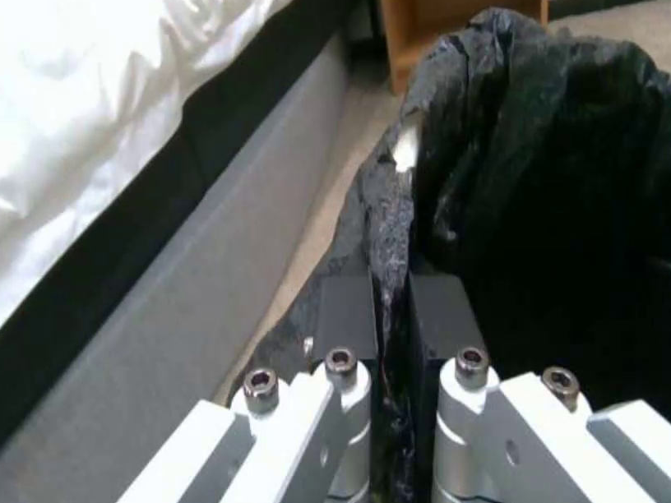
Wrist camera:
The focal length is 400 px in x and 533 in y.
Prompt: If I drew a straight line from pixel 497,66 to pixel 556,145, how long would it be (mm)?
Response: 45 mm.

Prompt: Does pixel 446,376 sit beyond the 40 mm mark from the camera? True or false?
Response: True.

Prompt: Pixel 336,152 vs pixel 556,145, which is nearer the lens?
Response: Pixel 556,145.

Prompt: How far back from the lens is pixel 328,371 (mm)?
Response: 88 mm.

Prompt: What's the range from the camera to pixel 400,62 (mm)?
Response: 1141 mm.

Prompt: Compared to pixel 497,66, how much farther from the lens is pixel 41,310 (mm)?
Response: 235 mm.

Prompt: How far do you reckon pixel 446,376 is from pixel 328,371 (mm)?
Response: 26 mm.

